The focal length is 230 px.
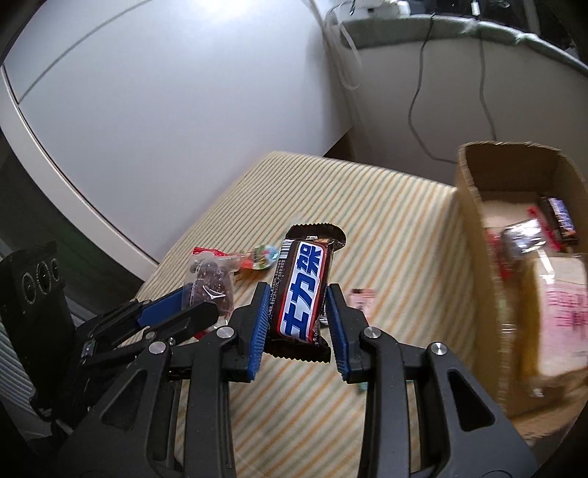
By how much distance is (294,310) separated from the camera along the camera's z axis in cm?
10.7

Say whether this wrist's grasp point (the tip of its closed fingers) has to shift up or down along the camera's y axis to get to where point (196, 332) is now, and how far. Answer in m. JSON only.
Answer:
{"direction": "down", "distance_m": 0.024}

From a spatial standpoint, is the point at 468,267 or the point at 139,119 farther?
the point at 139,119

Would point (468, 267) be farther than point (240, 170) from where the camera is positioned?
No

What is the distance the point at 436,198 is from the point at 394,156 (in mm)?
425

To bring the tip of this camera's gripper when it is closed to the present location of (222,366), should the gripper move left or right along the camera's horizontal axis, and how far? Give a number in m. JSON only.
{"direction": "left", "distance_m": 0.023}

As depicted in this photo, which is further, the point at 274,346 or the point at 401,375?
the point at 274,346

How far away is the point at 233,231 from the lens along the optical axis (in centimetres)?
30.7

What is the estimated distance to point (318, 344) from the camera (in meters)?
0.103

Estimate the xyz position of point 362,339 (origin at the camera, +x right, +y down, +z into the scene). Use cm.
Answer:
(2.3, 3.7, 7.0)

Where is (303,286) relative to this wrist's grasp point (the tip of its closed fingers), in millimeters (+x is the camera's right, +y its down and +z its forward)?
(3, -9, -18)

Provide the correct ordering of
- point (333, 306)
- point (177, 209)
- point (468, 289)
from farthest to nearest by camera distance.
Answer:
point (177, 209)
point (468, 289)
point (333, 306)

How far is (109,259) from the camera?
27.4 centimetres

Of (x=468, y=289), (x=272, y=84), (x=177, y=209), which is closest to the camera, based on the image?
(x=468, y=289)

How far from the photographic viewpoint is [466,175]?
0.489 ft

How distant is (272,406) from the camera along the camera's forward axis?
0.150 m

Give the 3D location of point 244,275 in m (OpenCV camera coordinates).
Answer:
(-0.058, 0.049, 0.250)

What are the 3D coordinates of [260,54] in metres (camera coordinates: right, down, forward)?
(-0.070, -0.348, 0.339)

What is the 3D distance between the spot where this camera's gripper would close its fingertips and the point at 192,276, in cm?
7.7

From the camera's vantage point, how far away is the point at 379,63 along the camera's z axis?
38.9cm

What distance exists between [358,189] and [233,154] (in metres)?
0.249

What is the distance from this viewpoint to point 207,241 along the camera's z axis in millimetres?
315

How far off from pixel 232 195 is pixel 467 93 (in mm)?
517

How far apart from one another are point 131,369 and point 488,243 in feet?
0.639

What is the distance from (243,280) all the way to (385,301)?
0.153m

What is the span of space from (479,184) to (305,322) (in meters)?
0.240

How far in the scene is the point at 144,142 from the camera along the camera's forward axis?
0.887ft
